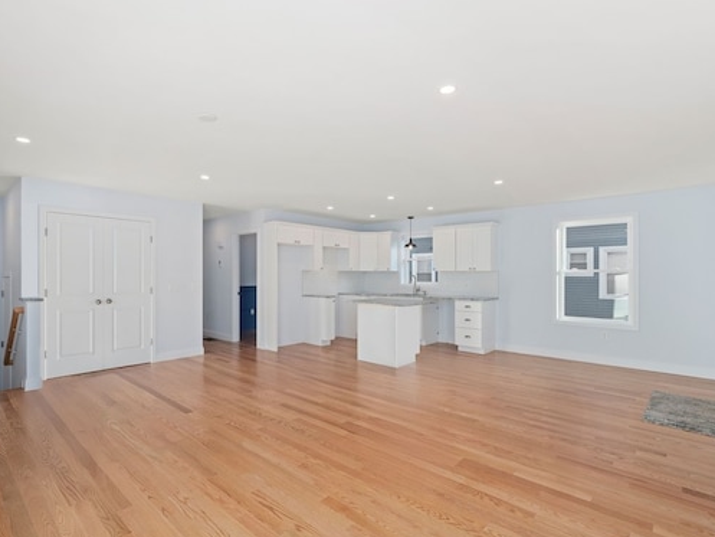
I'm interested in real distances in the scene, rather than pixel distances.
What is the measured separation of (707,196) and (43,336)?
862 centimetres

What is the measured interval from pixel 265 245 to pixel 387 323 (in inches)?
105

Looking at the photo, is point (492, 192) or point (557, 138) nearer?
point (557, 138)

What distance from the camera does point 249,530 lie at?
2.00 meters

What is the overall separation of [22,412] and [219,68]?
373 cm

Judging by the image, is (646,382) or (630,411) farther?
(646,382)

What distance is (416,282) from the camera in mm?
8345

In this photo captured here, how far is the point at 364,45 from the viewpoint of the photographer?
2104 mm

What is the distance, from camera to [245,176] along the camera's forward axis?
4.74m

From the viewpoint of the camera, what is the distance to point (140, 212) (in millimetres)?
5700

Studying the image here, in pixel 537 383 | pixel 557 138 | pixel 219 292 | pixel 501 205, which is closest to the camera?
pixel 557 138

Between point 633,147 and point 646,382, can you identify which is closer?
point 633,147

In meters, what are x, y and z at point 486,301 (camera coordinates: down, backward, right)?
(0.56, -6.92, 2.14)

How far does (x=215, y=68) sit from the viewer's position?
7.50ft

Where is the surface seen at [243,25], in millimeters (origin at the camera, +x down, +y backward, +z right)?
(-1152, -1903, -544)

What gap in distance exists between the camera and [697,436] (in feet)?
11.4

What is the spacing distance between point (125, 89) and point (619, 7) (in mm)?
2698

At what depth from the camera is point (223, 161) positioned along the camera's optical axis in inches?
163

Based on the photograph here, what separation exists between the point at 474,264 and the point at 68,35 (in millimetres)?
6461

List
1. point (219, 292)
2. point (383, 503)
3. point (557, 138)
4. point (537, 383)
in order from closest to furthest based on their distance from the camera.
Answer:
1. point (383, 503)
2. point (557, 138)
3. point (537, 383)
4. point (219, 292)

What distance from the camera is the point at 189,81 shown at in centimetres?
242

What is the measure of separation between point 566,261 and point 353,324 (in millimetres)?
4014

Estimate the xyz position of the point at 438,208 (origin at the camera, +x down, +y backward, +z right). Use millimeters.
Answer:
(-1035, -7097, 1364)
